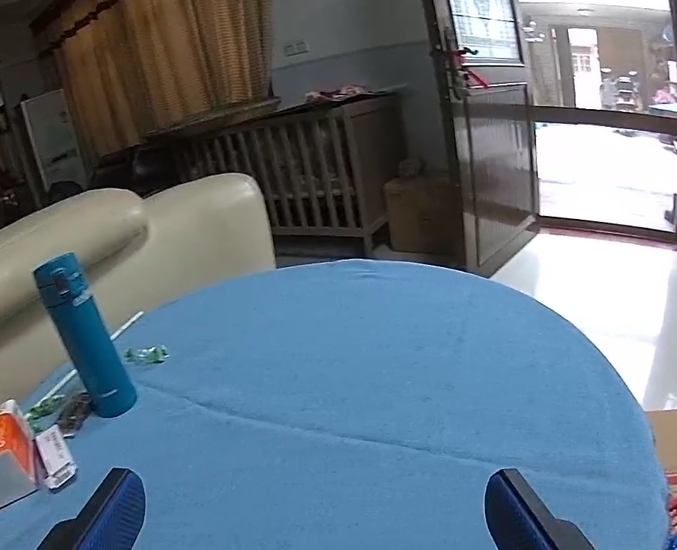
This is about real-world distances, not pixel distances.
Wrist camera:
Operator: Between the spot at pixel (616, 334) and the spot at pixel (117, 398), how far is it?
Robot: 66.3 inches
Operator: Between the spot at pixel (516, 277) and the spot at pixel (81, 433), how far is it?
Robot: 77.1 inches
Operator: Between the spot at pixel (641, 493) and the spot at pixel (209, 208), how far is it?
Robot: 38.1 inches
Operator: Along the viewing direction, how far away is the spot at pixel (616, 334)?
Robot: 59.6 inches
